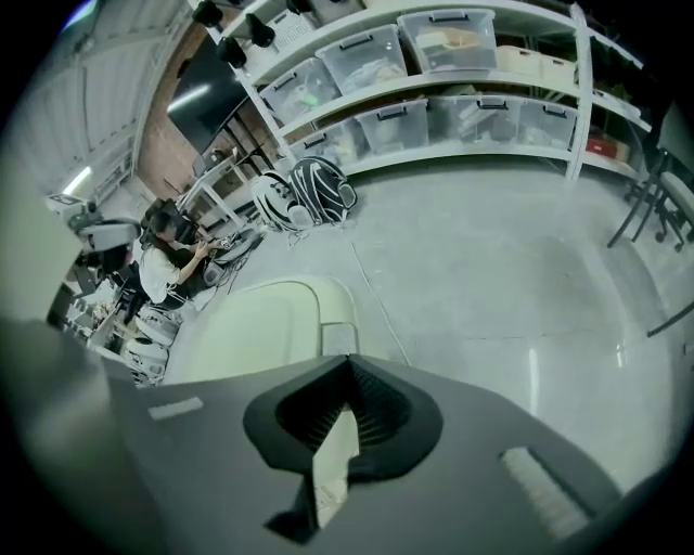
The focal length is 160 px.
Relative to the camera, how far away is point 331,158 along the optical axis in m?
0.984

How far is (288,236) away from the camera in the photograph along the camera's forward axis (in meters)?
1.117

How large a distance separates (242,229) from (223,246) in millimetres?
730

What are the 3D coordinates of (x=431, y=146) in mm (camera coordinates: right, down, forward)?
(489, -784, 784)

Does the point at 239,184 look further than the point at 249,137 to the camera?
Yes

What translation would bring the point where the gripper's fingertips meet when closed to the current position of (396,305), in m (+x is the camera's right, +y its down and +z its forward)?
(0.167, 0.050, 0.447)

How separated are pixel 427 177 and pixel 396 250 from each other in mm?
667

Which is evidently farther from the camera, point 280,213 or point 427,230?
point 280,213

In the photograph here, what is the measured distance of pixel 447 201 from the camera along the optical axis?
2.425ft

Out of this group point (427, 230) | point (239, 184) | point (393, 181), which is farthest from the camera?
point (239, 184)

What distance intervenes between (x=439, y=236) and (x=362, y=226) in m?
0.401

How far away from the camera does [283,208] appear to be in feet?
3.186

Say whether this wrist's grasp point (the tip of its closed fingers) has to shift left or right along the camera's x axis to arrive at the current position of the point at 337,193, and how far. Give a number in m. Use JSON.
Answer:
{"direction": "left", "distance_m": 0.059}

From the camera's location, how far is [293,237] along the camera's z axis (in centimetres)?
108.2

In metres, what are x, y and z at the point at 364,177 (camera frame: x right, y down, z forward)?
(0.120, -0.820, 1.241)

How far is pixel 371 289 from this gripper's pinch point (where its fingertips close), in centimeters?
52.6

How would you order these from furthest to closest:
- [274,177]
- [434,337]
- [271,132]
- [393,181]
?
[271,132], [393,181], [274,177], [434,337]

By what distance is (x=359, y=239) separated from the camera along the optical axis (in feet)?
2.675

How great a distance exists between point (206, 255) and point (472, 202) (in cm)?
180.7

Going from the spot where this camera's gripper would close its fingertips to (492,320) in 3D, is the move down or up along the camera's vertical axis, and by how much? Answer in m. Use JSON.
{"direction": "down", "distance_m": 0.083}

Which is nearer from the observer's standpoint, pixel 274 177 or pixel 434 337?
pixel 434 337

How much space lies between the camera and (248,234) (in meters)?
1.296

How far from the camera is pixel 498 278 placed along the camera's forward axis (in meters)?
0.449

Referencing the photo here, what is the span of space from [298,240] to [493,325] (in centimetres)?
108.1

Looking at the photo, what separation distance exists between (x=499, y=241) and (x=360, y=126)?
1049 millimetres

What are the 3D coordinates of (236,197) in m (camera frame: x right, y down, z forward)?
(-1.892, -1.299, 2.260)

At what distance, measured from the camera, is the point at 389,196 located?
938 mm
